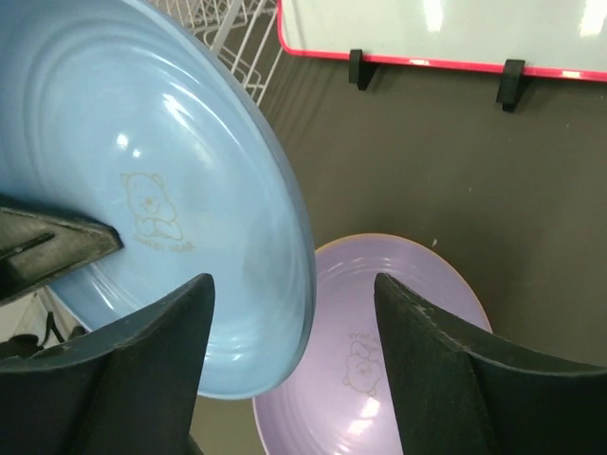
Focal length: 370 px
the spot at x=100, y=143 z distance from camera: 0.175 m.
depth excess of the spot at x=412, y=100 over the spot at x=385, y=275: 0.211 m.
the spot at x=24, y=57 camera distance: 0.157 m.
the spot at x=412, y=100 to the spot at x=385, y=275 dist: 0.264 m.
